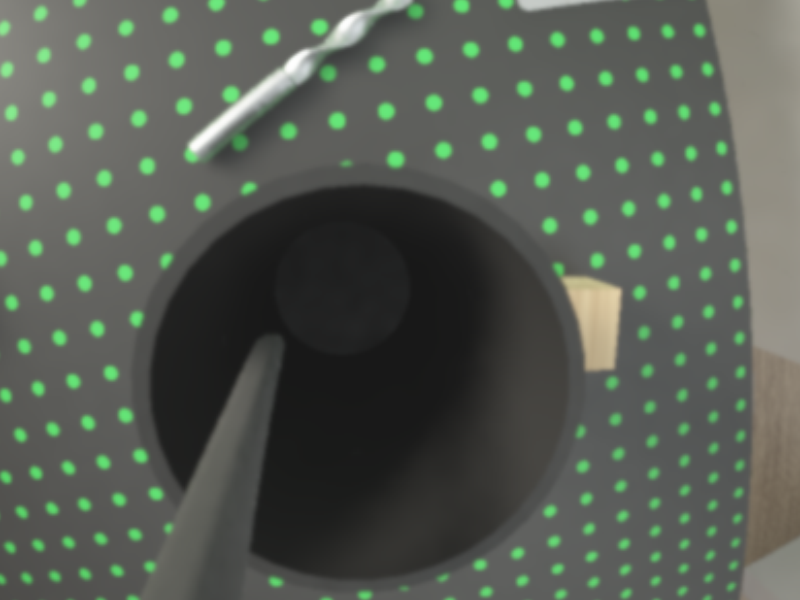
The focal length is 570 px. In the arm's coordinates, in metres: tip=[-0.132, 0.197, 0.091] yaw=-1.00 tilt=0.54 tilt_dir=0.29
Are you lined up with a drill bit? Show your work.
Drill bit: at (291, 77)
Going straight down, the gripper lands at: (451, 262)
Gap right in the picture ≈ -0.054 m
Gap up in the picture ≈ 0.063 m
Picture right, in the arm's axes = (cos(yaw), sin(yaw)) = (cos(-1.00), sin(-1.00)) = (0.540, -0.841)
Picture up, in the arm's axes = (-sin(yaw), cos(yaw)) = (0.841, 0.540)
Move = gap right × picture right + gap up × picture up = -0.054 × (0.540, -0.841) + 0.063 × (0.841, 0.540) = (0.024, 0.079) m
Target = tip + move = (-0.132, 0.197) + (0.024, 0.079) = (-0.108, 0.276) m
Length of the move = √(0.024² + 0.079²) = 0.083 m
Lined up (within 0.02 m)? 0.083 ≥ 0.02, so no
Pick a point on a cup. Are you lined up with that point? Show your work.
Cup: at (370, 374)
Going straight down, the gripper lands at: (451, 262)
Gap right in the picture ≈ -0.032 m
Gap up in the picture ≈ -0.031 m
Picture right, in the arm's axes = (cos(yaw), sin(yaw)) = (cos(-1.00), sin(-1.00)) = (0.540, -0.841)
Picture up, in the arm's axes = (-sin(yaw), cos(yaw)) = (0.841, 0.540)
Move = gap right × picture right + gap up × picture up = -0.032 × (0.540, -0.841) + (-0.031) × (0.841, 0.540) = (-0.043, 0.010) m
Target = tip + move = (-0.132, 0.197) + (-0.043, 0.010) = (-0.175, 0.207) m
Length of the move = √((-0.043)² + 0.010²) = 0.044 m
Lined up (within 0.02 m)? 0.044 ≥ 0.02, so no
